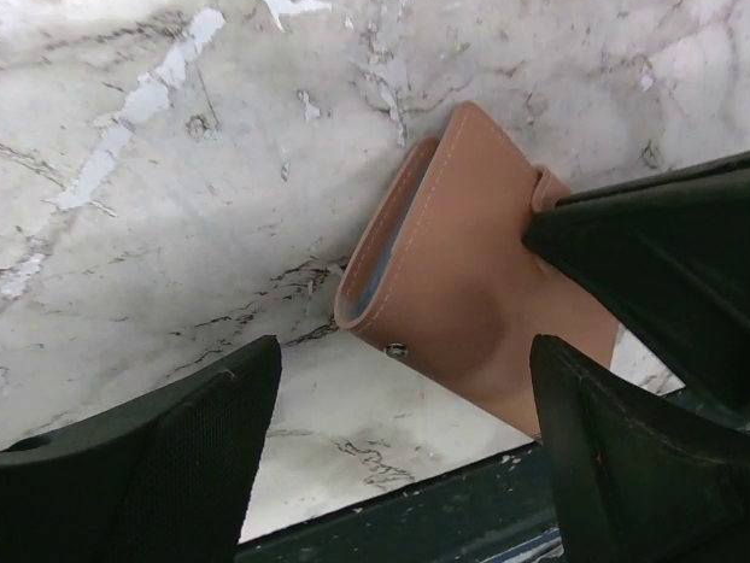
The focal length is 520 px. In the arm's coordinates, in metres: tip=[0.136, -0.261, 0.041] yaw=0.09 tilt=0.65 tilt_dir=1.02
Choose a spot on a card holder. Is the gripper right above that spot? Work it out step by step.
Card holder: pixel (452, 297)
Spot straight below the gripper: (405, 345)
Offset right in the picture ≈ 0.017 m
Offset up in the picture ≈ 0.011 m
Picture right, in the arm's axes = (cos(yaw), sin(yaw)) = (cos(0.09), sin(0.09)) = (0.996, 0.090)
Picture up, in the arm's axes = (-sin(yaw), cos(yaw)) = (-0.090, 0.996)
Move = offset right × picture right + offset up × picture up = 0.017 × (0.996, 0.090) + 0.011 × (-0.090, 0.996) = (0.016, 0.012) m
New position = tip + move = (0.136, -0.261) + (0.016, 0.012) = (0.152, -0.249) m
Length of the move = √(0.016² + 0.012²) = 0.02000 m
Lined up (within 0.02 m)? 0.02000 ≥ 0.02, so no
